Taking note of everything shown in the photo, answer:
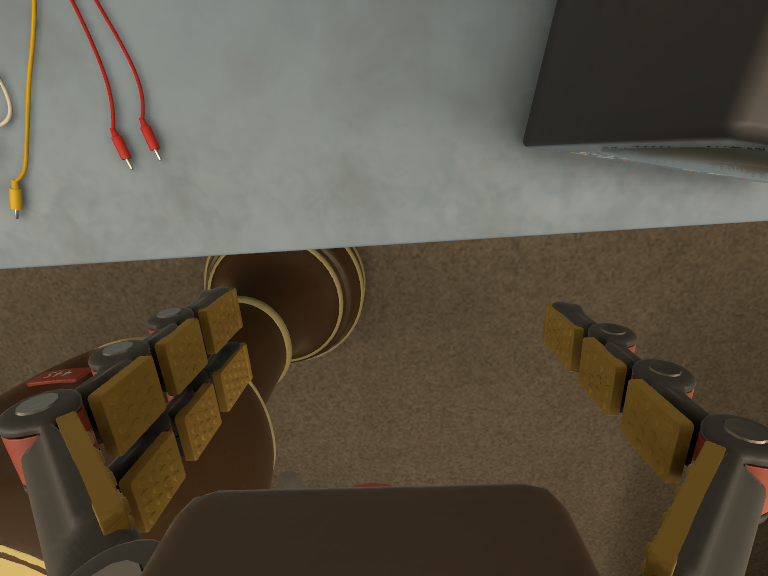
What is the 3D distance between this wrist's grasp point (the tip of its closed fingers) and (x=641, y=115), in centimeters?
21.7

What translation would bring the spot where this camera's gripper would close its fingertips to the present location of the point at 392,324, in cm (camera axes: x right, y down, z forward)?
(2.9, 12.3, 131.6)

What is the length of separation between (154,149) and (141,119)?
35 mm

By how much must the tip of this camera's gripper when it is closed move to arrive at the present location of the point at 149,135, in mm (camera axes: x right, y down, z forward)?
(-286, -202, 297)

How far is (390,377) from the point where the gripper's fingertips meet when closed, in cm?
143.6

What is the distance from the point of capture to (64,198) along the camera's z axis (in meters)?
0.503

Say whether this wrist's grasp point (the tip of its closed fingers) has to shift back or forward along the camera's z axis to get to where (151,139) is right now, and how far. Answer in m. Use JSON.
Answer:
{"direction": "forward", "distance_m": 0.299}

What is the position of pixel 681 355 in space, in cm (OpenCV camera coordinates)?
(115.8, 26.3, 150.3)

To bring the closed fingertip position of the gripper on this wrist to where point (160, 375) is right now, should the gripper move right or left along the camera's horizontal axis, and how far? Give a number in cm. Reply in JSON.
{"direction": "left", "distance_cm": 7.3}

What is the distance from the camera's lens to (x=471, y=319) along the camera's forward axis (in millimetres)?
1470

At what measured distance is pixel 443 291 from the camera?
143.5cm

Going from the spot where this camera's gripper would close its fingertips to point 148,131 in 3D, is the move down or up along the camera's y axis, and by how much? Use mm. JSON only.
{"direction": "up", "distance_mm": 206}

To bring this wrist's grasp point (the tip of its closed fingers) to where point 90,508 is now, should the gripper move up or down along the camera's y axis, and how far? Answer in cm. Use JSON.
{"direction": "down", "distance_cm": 1.7}

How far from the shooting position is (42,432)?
0.080 meters

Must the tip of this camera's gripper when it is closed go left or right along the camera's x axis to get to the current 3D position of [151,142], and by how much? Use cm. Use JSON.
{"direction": "left", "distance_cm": 28.5}

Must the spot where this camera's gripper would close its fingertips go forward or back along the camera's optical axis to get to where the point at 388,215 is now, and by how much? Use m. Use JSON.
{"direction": "forward", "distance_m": 0.334}

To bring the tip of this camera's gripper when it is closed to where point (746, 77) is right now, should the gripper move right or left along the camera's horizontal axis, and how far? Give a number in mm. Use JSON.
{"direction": "right", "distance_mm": 160}

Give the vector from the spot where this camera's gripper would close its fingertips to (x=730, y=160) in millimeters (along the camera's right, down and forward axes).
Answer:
(206, -95, 66)
